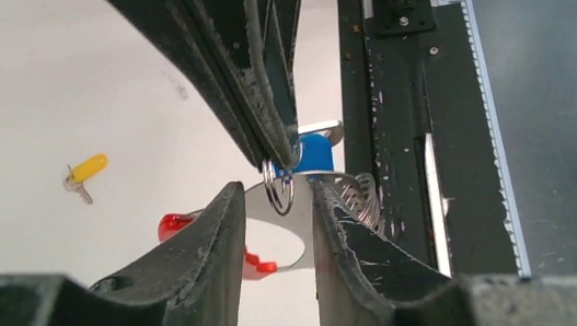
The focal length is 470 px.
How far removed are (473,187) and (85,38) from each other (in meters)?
0.551

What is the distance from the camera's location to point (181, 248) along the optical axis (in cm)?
9.3

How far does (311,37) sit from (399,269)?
1.766ft

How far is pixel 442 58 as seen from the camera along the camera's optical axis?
1.760ft

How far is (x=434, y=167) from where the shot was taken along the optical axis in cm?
48.7

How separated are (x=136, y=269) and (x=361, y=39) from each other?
53.6 cm

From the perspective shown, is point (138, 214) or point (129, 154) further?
point (129, 154)

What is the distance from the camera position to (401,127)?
513 millimetres

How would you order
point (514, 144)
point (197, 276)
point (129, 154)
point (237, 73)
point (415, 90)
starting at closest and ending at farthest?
1. point (197, 276)
2. point (237, 73)
3. point (514, 144)
4. point (415, 90)
5. point (129, 154)

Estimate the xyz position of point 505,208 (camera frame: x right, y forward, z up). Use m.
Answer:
(0.208, 0.457, -0.043)

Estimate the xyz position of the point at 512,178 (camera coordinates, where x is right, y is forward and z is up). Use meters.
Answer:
(0.221, 0.467, -0.015)

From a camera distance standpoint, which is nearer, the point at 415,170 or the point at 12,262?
the point at 415,170

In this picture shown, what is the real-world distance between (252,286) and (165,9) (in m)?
0.412

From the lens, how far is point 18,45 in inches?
26.84

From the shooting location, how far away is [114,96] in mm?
608

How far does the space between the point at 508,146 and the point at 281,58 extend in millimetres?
415

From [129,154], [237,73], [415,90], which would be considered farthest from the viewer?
[129,154]

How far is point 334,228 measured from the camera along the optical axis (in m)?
0.106

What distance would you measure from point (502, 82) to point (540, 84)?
1.51 inches

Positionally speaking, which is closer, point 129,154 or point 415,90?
point 415,90

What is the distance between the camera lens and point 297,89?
22.19 inches

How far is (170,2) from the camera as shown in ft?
0.310

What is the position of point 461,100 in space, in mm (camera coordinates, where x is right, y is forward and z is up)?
(188, 511, 69)
